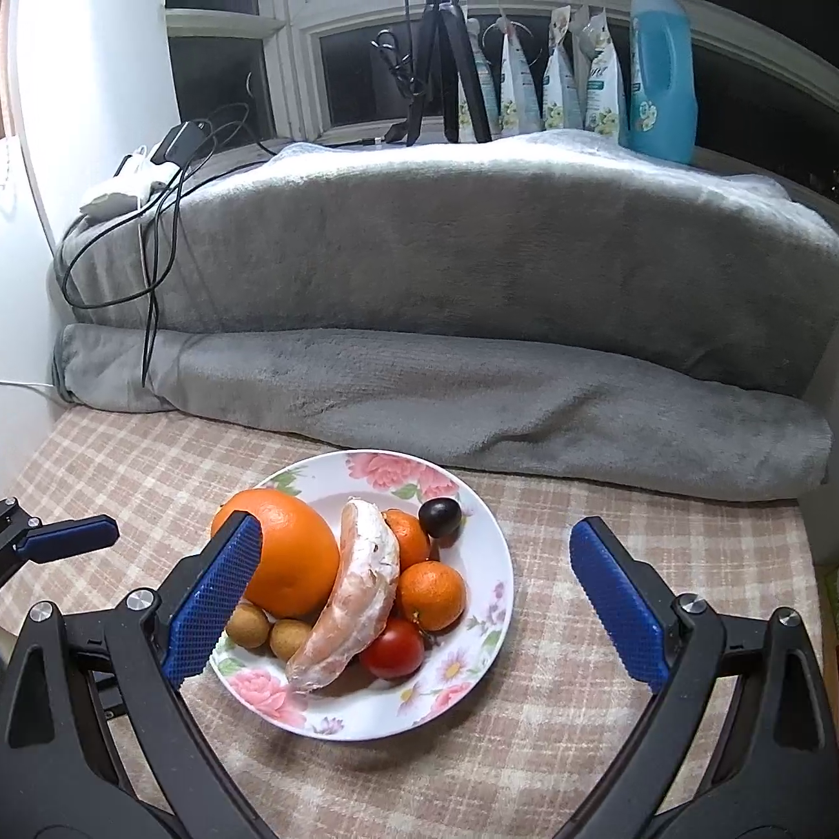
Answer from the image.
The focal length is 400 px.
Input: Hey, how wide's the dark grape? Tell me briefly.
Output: The breadth of the dark grape is about 1.0 inches.
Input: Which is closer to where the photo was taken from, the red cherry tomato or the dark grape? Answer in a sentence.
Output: Between the red cherry tomato and the dark grape, the one more in the foreground is the red cherry tomato.
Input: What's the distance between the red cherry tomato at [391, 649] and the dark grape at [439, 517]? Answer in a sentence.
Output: Taking depth into account, the red cherry tomato and the dark grape are 3.0 inches apart.
